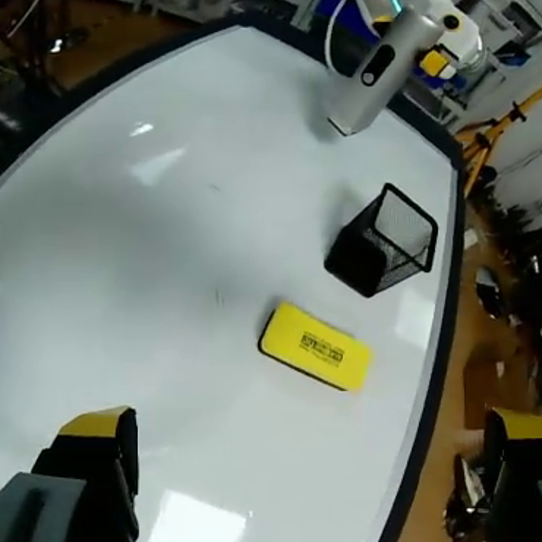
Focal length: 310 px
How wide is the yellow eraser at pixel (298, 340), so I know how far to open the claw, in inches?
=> About 2.0 in across.
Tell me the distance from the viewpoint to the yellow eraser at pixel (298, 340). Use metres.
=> It's roughly 0.281 m from the lens.
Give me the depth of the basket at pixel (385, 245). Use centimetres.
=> 29.0 cm, roughly.
